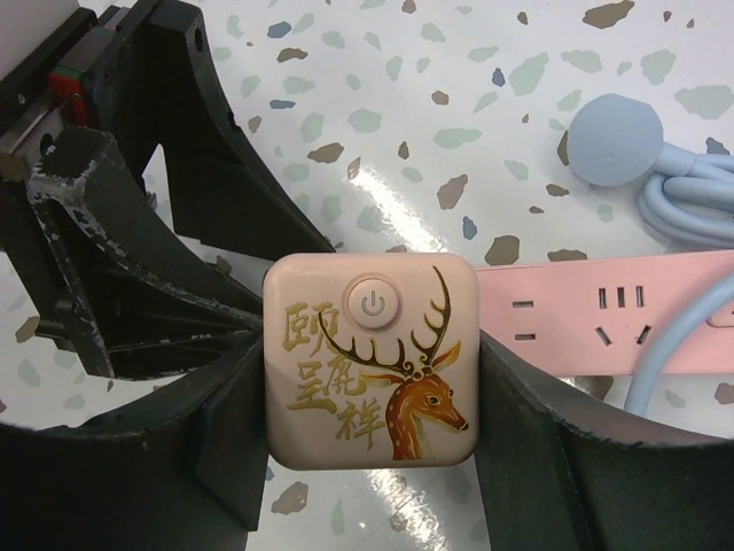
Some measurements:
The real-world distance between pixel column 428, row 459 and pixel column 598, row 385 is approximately 0.115 metres.
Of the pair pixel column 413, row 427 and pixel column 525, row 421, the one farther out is pixel column 413, row 427.
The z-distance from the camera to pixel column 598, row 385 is 0.194 metres.
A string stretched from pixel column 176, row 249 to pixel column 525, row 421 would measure 0.108 metres.
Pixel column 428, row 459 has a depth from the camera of 0.114 metres.
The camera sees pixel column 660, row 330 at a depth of 0.159 metres.
